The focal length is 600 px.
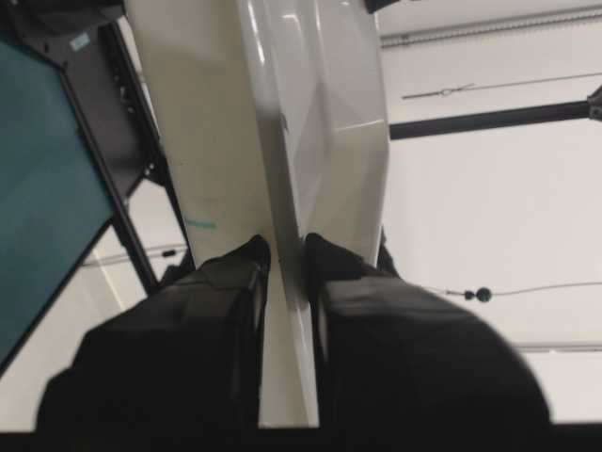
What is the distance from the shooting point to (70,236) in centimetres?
77.0

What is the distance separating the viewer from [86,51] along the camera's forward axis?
0.810 meters

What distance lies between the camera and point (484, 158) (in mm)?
1422

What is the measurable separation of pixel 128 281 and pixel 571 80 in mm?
1634

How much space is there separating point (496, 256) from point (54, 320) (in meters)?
1.396

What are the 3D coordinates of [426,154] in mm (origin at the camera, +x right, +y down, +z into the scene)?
(331, -163, 1447)

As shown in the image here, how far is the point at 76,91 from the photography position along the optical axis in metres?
0.785

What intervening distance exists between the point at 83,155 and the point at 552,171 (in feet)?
3.531

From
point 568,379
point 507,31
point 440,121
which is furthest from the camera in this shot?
point 568,379

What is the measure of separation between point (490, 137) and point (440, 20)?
11.67 inches

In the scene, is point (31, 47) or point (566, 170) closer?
point (31, 47)

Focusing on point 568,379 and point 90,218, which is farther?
point 568,379

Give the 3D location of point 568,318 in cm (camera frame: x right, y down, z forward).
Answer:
(76.6, 26.5, 163.8)

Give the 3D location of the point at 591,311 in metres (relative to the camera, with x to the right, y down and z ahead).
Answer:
(0.813, 0.240, 1.606)

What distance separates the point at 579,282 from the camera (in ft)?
5.137

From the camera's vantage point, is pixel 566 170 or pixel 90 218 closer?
pixel 90 218

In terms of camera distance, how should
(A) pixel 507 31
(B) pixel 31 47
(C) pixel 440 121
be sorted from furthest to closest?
(A) pixel 507 31 > (C) pixel 440 121 > (B) pixel 31 47

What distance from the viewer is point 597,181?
139.0cm

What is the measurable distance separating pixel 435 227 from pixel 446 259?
0.359ft

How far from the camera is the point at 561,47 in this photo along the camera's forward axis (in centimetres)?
125.1

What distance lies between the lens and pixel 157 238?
1.696 m

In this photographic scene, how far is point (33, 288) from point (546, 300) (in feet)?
4.481

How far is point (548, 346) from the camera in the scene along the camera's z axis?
1.694 meters
